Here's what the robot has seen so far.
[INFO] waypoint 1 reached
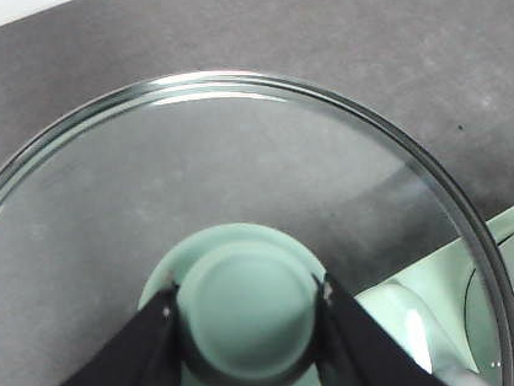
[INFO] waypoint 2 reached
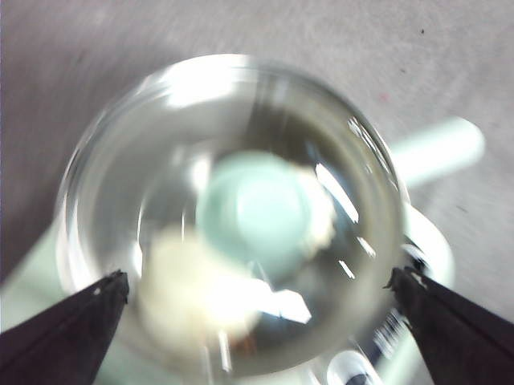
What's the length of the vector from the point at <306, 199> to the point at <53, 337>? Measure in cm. 12.7
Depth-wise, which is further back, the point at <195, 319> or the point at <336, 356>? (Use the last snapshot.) point at <336, 356>
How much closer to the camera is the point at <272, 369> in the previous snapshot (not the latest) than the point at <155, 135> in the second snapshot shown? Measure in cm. 7.6
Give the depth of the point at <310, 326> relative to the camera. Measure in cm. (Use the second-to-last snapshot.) 10.8
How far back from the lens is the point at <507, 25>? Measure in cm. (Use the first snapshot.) 55.5
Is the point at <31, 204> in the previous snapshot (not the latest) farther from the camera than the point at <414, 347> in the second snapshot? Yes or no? yes
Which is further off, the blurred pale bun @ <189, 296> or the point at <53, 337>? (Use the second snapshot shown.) blurred pale bun @ <189, 296>
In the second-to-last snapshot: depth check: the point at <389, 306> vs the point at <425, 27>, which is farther point at <425, 27>
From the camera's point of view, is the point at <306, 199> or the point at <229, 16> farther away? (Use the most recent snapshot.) point at <229, 16>
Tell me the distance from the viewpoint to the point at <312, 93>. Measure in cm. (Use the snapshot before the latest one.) 17.7
